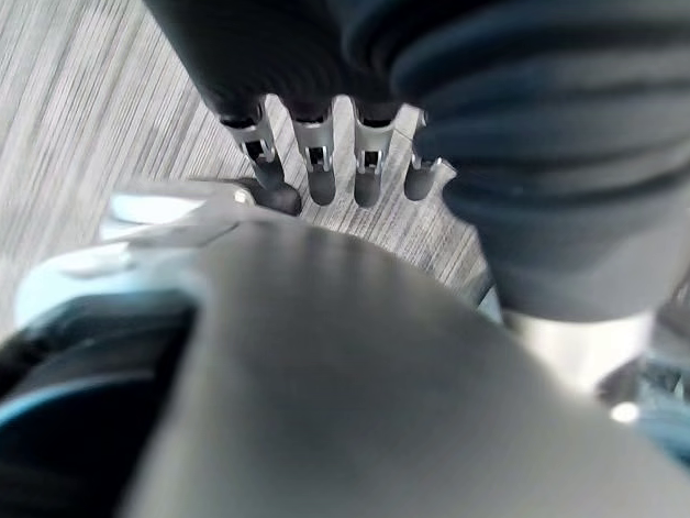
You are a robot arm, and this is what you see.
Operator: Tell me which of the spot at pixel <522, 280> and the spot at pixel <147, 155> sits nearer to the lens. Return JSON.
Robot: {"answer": "spot at pixel <522, 280>"}
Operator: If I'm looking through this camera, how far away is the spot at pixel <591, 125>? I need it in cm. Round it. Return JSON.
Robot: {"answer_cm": 4}
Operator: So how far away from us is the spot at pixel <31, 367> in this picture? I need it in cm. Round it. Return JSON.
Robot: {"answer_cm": 7}
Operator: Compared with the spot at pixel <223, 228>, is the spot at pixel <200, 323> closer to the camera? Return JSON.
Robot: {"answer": true}
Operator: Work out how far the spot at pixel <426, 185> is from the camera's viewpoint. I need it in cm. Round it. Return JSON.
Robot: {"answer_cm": 17}
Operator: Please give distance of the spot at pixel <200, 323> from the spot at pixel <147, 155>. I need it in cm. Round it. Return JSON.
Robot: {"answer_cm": 49}
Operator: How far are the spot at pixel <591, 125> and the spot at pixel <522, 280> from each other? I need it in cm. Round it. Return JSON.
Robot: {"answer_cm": 3}
